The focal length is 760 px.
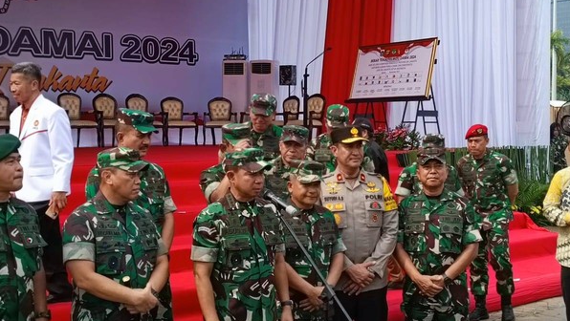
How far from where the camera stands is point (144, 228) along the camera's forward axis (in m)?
3.58

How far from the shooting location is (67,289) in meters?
5.11

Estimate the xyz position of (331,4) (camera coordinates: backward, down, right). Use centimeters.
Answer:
(-1434, -295, 88)

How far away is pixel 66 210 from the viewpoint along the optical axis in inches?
267

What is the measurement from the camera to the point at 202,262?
353cm

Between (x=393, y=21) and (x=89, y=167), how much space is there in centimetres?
744

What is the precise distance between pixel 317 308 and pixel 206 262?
962 mm

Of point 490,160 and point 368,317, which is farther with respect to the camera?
point 490,160

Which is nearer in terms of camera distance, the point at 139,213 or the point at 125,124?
the point at 139,213

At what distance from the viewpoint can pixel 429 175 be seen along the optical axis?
4.64 meters

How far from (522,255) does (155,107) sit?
24.9 feet

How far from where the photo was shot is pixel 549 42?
1215 centimetres

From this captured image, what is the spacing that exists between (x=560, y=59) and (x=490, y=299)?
45.2m

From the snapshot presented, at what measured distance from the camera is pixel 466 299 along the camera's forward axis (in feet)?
15.4

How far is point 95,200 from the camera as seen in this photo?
11.5ft

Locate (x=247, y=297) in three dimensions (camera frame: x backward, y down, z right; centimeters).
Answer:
(-355, 64, -18)

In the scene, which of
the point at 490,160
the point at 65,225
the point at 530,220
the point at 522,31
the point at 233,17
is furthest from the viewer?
the point at 233,17

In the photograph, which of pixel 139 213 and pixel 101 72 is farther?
pixel 101 72

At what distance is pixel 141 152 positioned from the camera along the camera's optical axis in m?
4.19

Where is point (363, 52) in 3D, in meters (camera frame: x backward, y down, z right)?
(-13.16, -1.88, 1.37)

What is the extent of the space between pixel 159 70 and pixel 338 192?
9989mm

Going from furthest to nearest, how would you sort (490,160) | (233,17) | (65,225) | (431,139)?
(233,17) → (490,160) → (431,139) → (65,225)

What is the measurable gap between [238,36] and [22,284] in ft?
40.8
